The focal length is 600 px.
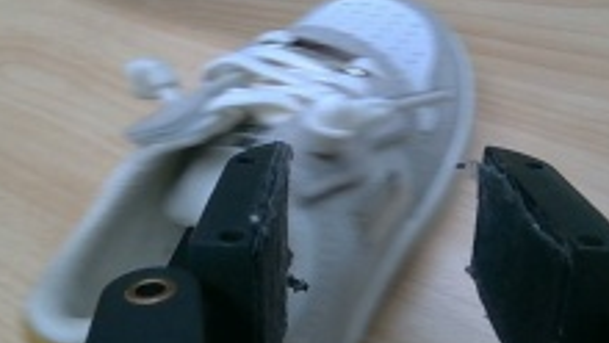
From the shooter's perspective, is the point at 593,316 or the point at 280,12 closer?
the point at 593,316

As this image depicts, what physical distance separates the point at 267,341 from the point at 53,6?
250mm

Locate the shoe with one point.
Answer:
(303, 206)

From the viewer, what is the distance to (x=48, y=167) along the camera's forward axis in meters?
0.222

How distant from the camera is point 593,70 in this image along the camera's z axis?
21.3 centimetres

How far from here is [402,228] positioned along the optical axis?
0.172 metres

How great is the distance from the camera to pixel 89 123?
0.233m

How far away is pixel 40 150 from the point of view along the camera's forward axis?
227 mm

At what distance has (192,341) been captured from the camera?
64 mm

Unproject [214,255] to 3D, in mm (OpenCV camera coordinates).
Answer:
(-11, 10, 75)

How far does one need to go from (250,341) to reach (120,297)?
17 millimetres

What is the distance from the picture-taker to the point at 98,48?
0.259 m

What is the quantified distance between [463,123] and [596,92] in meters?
0.053

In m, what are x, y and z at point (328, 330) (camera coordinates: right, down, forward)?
(0.006, 0.038, 0.142)

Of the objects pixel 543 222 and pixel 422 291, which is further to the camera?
pixel 422 291

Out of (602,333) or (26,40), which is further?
(26,40)

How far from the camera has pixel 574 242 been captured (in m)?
0.072

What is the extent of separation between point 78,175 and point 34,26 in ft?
0.319
